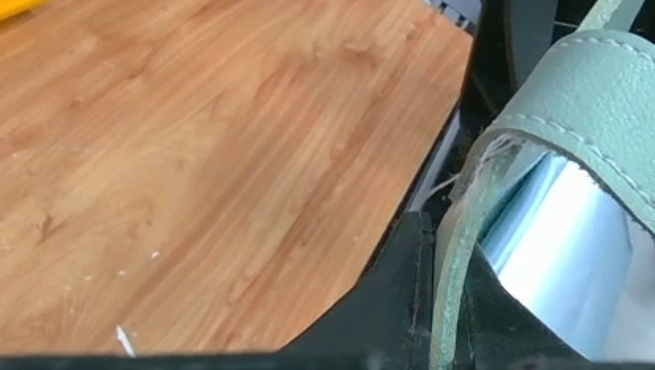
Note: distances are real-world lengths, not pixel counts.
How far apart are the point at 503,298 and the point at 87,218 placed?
1.515 ft

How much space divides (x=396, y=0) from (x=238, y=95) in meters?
0.277

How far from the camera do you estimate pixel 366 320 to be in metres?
0.090

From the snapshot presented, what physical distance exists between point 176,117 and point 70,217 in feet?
0.405

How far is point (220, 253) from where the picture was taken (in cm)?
53.9

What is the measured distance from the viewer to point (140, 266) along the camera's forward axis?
510 millimetres

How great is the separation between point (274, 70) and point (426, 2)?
0.330 m

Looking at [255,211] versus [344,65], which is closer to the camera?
[255,211]

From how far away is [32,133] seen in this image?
53.6cm

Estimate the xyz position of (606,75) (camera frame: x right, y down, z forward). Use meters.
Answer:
(0.034, -0.013, 0.079)

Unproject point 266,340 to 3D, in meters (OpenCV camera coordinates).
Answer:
(-0.041, 0.112, 0.515)

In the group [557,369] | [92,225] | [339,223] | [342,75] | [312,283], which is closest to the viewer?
[557,369]

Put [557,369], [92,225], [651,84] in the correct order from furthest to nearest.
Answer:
[92,225] → [651,84] → [557,369]

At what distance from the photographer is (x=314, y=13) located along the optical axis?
0.734m

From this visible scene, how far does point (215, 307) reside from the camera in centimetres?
51.5

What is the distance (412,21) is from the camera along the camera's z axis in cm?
79.9

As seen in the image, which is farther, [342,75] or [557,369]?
[342,75]

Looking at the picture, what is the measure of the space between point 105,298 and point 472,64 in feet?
1.077

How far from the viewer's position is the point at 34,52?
573 mm

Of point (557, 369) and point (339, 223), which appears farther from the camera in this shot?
point (339, 223)

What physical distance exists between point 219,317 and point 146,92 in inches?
7.97

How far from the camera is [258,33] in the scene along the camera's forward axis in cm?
68.5

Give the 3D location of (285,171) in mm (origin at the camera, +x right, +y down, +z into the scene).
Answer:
(-34, -12, 605)
